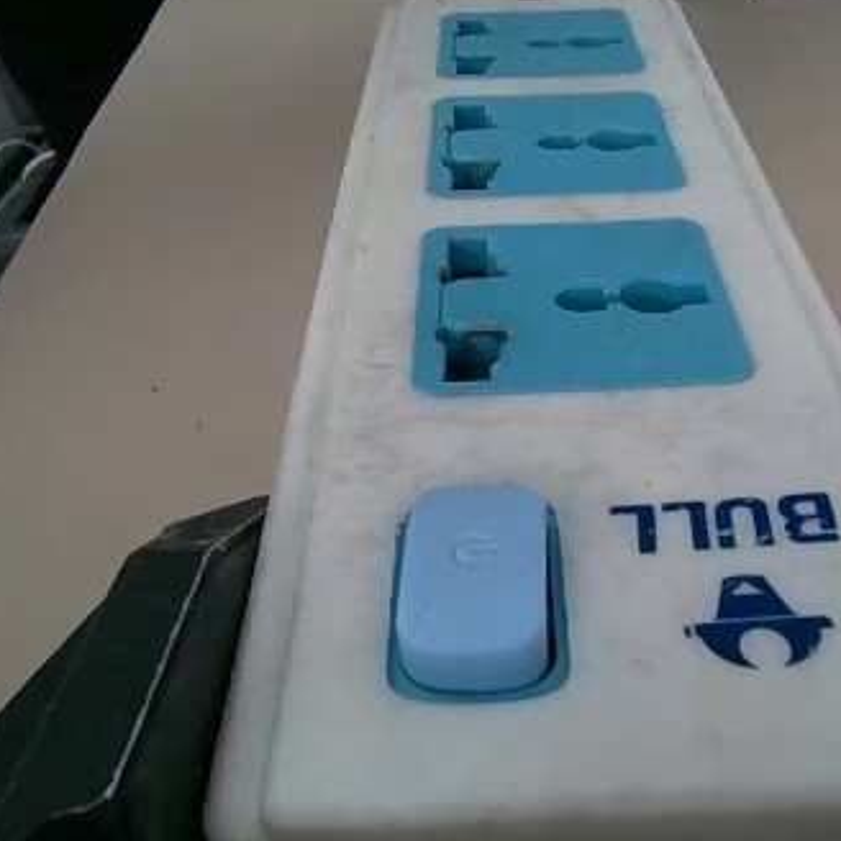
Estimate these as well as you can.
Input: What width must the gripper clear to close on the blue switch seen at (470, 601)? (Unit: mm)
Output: I'd estimate 10 mm.
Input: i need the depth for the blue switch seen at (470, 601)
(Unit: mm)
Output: Depth: 67 mm.
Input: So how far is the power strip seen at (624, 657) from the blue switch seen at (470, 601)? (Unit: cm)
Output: I get 1.1 cm.
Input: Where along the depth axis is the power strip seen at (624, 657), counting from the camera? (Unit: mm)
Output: About 68 mm.
